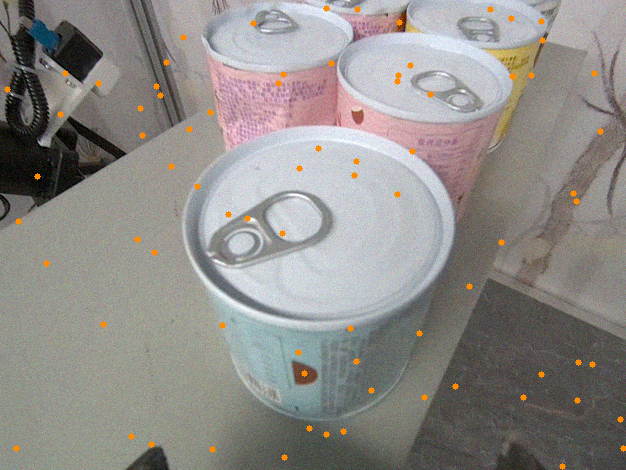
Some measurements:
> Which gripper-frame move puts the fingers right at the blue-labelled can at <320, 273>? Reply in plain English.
About 0.2 centimeters to the left, 4.5 centimeters up and 1.9 centimeters forward.
